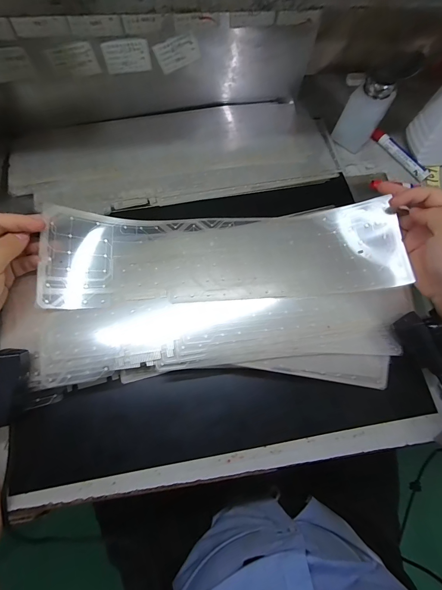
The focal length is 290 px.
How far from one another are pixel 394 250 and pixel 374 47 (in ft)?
1.58

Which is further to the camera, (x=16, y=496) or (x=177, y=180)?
(x=177, y=180)

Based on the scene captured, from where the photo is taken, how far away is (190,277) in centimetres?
33.5

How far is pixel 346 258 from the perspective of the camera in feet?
1.16

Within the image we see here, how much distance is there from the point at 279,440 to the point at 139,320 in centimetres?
20.4

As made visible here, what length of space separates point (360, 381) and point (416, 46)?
2.162 feet

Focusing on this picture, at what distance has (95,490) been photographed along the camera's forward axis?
29.8cm

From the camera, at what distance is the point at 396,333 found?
1.102ft

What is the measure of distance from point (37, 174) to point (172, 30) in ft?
0.87

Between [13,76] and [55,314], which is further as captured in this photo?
[13,76]

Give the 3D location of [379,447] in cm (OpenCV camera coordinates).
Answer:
(18.0, 17.3, 32.7)

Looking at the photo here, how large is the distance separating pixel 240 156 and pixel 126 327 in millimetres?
301

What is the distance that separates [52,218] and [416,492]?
0.83 meters

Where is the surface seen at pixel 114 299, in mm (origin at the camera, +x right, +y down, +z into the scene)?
(-120, 6, 324)

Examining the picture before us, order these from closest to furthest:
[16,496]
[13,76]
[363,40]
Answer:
[16,496] → [13,76] → [363,40]

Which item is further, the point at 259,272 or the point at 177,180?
the point at 177,180

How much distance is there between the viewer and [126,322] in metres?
0.32

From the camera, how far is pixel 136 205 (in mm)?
407

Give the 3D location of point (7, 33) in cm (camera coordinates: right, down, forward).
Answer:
(-25.5, -31.1, 34.2)

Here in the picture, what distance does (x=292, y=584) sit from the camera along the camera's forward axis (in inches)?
12.20

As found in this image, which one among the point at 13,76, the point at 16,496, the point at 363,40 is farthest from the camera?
the point at 363,40

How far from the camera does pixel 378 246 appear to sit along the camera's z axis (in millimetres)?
347

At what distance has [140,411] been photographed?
33.1cm
